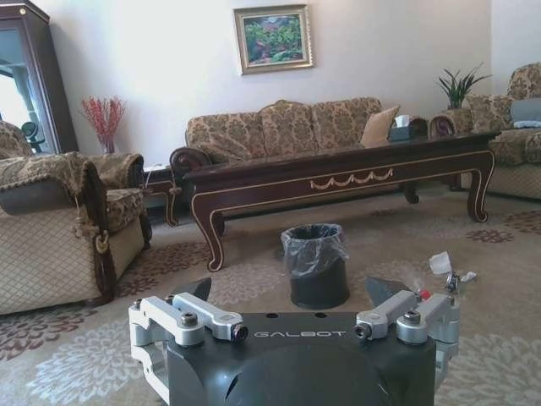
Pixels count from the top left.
Query: So how far away from us is the scrap at x=439, y=263 in this picture in centimeters? Round it. Just the number.
Result: 136
Query: Tell me: pixel x=29, y=118 or the bin at x=317, y=264, which is nearer the camera?
Result: bin at x=317, y=264
Query: For the log: distance between the bin at x=317, y=264 and the scrap at x=439, y=263 in centimeters? Round it. Just the number.
Result: 57
